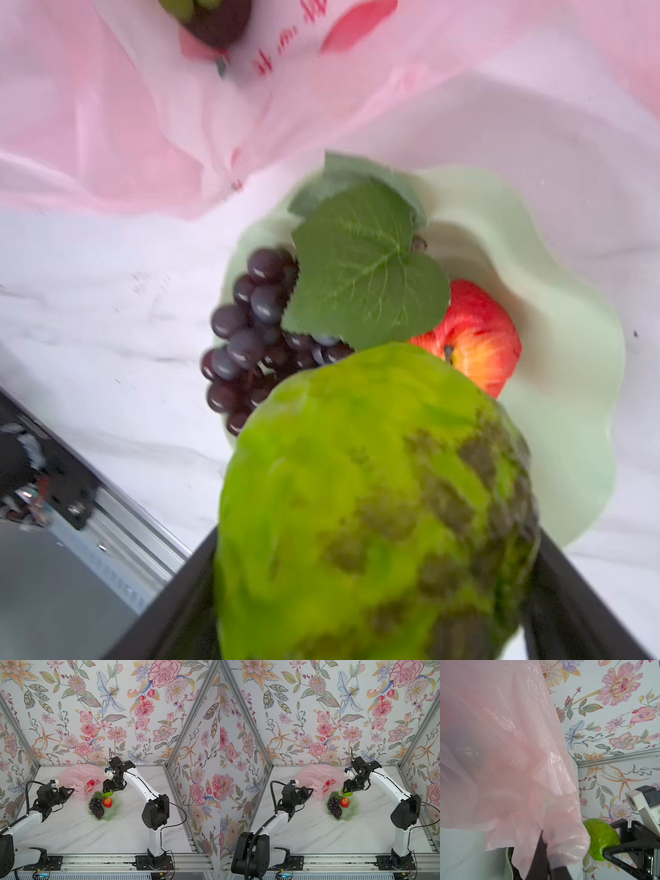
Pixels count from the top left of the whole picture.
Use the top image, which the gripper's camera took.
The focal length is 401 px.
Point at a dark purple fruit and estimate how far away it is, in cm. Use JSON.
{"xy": [215, 12], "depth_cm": 23.7}
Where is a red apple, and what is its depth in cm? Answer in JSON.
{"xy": [480, 340], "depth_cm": 18.4}
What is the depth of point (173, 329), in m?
0.341
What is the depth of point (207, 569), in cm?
7.7
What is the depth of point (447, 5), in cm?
22.0
